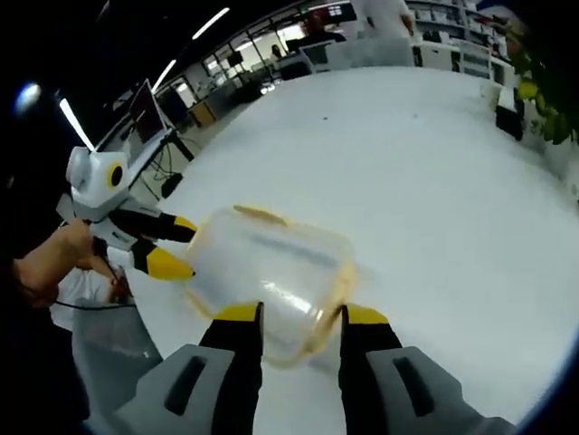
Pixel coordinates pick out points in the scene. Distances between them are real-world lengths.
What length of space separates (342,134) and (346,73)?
57.8 cm

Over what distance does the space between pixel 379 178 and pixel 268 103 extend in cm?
65.6

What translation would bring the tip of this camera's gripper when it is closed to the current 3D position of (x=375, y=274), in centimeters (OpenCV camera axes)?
(6.9, 0.0, 5.3)

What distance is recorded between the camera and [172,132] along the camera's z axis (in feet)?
1.789

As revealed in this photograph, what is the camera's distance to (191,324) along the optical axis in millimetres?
220

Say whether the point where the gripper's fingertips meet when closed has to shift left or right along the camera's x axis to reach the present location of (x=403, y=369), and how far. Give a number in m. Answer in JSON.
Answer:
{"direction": "right", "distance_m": 0.028}

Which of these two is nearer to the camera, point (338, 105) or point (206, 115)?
point (338, 105)

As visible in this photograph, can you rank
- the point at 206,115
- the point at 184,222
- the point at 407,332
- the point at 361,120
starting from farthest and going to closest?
1. the point at 206,115
2. the point at 361,120
3. the point at 184,222
4. the point at 407,332

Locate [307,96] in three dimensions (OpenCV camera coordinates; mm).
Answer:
(32, -433, 569)

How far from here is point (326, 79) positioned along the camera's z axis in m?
0.664

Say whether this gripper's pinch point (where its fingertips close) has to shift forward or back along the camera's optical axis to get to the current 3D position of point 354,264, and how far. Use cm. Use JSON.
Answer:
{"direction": "forward", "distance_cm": 6.7}

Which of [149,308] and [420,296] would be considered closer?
[420,296]

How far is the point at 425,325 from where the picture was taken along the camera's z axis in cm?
13.0

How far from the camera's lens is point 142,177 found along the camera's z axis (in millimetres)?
753

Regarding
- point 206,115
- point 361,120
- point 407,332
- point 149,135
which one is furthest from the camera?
point 206,115

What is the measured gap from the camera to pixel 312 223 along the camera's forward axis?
0.247 meters

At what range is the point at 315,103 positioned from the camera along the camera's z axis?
498 mm

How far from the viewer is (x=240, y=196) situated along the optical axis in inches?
13.50

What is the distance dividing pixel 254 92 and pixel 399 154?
5311 mm

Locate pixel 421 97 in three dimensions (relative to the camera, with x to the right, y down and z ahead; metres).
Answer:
(0.322, -0.322, 0.346)

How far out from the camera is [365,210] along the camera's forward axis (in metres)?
0.229

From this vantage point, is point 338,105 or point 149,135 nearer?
point 338,105

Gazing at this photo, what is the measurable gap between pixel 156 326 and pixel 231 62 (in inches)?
208.67

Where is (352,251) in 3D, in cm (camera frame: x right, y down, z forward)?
(6.0, 3.4, 20.5)

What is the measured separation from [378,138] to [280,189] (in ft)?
0.656

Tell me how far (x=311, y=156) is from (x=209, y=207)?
22.9 cm

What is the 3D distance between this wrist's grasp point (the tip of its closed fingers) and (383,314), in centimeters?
8.3
